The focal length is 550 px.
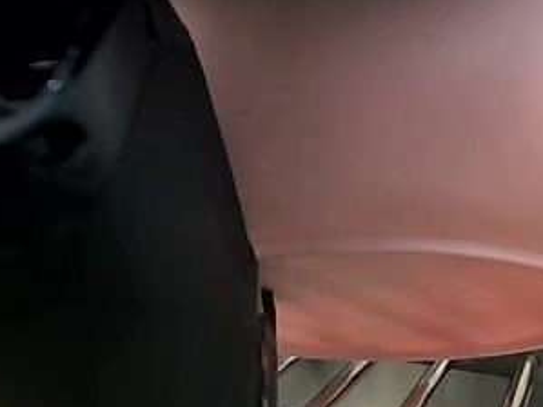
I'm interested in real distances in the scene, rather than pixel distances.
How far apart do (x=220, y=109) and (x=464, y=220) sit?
39 millimetres

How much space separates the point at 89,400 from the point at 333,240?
3.7 centimetres

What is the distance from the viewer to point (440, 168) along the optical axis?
77mm

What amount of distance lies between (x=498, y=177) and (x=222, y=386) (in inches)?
1.89

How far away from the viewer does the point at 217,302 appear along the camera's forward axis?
72 millimetres

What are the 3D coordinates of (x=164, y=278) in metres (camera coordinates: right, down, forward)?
(-0.012, 0.008, 0.064)

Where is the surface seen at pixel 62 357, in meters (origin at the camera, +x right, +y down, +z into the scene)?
(-0.023, 0.016, 0.065)

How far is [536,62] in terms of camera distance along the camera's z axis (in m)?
0.072

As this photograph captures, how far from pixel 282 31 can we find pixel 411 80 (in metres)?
0.019

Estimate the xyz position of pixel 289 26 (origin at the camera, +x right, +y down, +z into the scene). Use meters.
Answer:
(0.002, -0.024, 0.072)

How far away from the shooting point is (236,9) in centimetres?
7.2

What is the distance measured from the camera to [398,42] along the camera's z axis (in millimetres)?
71

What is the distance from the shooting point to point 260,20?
0.072 m

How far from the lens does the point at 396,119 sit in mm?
75

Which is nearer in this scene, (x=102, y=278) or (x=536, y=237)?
(x=102, y=278)

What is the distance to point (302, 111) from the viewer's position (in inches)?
2.96

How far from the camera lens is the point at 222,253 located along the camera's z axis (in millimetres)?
73

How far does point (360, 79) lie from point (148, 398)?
48 millimetres

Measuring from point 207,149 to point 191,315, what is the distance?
0.020 m
